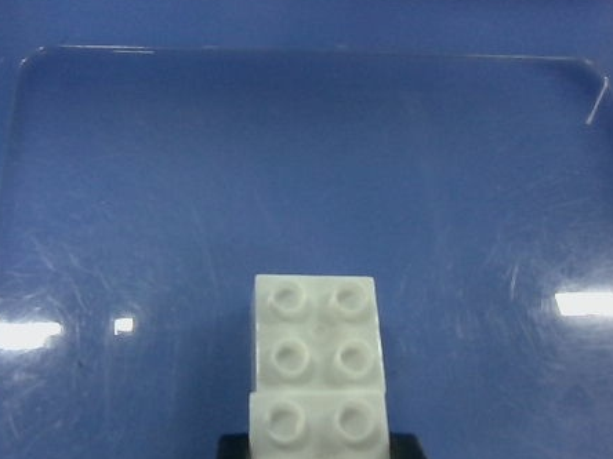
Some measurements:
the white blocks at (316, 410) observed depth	149 mm
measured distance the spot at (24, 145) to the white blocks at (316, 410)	127 mm
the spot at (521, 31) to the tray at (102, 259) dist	174 mm
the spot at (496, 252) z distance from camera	207 mm
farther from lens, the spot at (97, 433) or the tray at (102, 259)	the tray at (102, 259)
